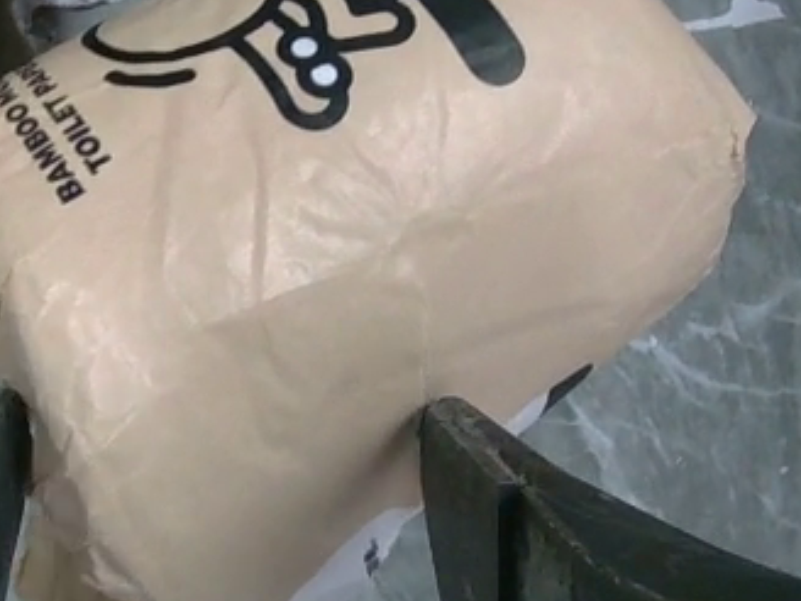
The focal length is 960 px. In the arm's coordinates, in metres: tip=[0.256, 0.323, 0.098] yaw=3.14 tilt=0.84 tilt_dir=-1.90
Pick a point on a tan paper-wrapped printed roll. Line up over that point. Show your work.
Tan paper-wrapped printed roll: pixel (409, 155)
Where the gripper would land: (242, 402)
Gap right in the picture ≈ 0.019 m
Gap up in the picture ≈ 0.038 m
Picture right, in the arm's axes = (cos(yaw), sin(yaw)) = (cos(3.14), sin(3.14)) = (-1.000, 0.002)
Picture up, in the arm's axes = (-sin(yaw), cos(yaw)) = (-0.002, -1.000)
Move = gap right · picture right + gap up · picture up = 0.019 · (-1.000, 0.002) + 0.038 · (-0.002, -1.000) = (-0.019, -0.038) m
New position = tip + move = (0.256, 0.323) + (-0.019, -0.038) = (0.237, 0.285) m
Length of the move = √((-0.019)² + (-0.038)²) = 0.042 m
Lined up already (within 0.02 m)? 0.042 ≥ 0.02, so no
